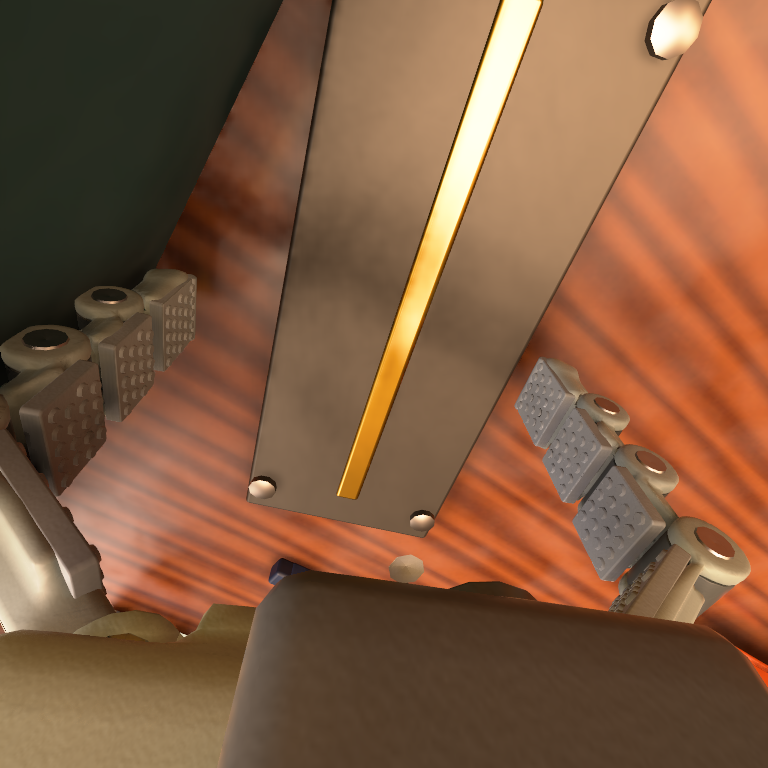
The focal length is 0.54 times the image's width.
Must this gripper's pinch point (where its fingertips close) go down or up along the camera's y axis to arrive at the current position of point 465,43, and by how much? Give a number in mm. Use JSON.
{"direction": "up", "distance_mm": 74}

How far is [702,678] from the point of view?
0.025m

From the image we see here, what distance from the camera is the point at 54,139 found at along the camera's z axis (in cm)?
6.4

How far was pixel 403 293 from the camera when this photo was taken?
0.480 feet

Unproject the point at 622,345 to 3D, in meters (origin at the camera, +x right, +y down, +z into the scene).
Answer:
(0.094, -0.015, 0.169)

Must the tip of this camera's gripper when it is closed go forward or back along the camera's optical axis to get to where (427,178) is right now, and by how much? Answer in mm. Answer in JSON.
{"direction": "back", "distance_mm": 22}

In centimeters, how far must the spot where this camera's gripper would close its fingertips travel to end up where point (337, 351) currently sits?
1.6

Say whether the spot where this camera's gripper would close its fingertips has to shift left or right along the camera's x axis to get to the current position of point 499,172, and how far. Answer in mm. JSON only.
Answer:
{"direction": "right", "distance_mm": 38}

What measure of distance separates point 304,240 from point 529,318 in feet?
0.264

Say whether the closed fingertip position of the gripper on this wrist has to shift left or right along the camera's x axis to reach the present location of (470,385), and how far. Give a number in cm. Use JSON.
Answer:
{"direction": "right", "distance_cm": 3.8}

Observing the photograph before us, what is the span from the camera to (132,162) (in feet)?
0.296

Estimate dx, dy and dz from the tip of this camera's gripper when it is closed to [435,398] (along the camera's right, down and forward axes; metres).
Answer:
(0.025, 0.019, 0.021)

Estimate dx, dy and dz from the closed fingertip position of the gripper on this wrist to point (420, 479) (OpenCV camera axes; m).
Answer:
(0.021, 0.056, 0.044)

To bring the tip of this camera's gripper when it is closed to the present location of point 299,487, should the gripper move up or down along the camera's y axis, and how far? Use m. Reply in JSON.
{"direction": "down", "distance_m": 0.060}

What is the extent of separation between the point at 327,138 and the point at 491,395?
10.5 centimetres

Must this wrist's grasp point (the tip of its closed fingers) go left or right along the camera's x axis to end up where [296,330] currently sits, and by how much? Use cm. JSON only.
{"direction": "left", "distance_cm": 2.7}

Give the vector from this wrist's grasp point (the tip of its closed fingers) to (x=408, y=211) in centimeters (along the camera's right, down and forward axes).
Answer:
(1.2, -4.0, -1.7)

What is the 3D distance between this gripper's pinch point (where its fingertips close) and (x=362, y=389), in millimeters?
24

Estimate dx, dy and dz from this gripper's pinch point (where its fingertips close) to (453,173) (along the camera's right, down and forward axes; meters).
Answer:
(0.025, -0.048, -0.024)

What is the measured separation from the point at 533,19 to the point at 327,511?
191 mm
